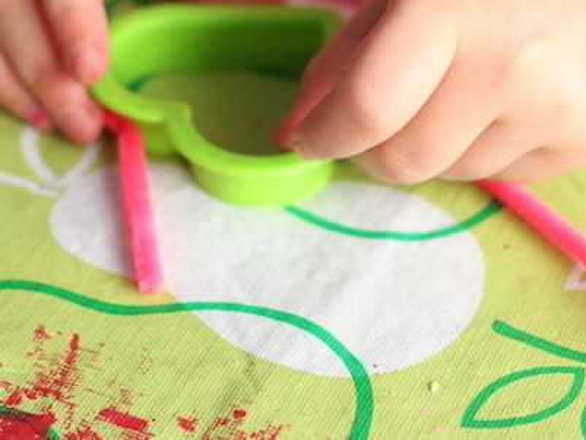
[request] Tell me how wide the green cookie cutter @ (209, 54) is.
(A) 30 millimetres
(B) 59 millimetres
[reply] (B) 59 millimetres
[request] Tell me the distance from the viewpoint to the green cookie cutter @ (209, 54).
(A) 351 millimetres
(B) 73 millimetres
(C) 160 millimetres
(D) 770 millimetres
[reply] (A) 351 millimetres
